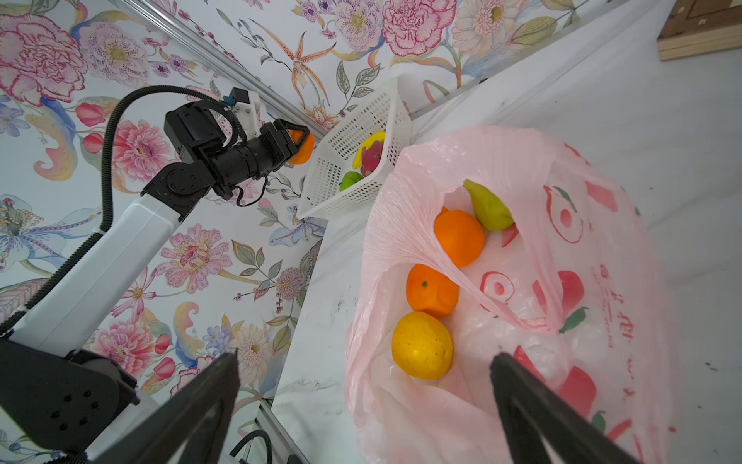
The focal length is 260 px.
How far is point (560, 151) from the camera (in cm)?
17.1
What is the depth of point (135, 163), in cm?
58.8
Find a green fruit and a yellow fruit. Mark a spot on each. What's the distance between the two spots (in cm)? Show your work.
Green fruit: at (490, 210), depth ≈ 33.6 cm
Yellow fruit: at (421, 340), depth ≈ 33.4 cm
Offset across the image ≈ 18.1 cm
Depth offset = 33.6 - 33.4 = 0.2 cm
Distance = sqrt(offset across the image^2 + depth offset^2) = sqrt(18.1^2 + 0.2^2) = 18.1 cm
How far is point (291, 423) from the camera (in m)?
0.560
